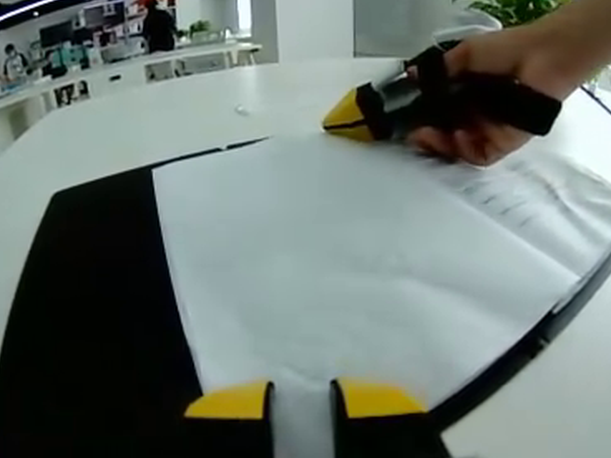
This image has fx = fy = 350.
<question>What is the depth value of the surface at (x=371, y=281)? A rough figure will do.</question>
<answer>0.17 m</answer>
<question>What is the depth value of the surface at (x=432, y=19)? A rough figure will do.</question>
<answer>2.53 m</answer>
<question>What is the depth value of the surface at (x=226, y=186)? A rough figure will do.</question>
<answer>0.26 m</answer>
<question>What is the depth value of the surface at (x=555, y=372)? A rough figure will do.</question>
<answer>0.12 m</answer>
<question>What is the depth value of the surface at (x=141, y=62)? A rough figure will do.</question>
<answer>1.91 m</answer>
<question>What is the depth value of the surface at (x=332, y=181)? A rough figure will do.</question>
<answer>0.26 m</answer>
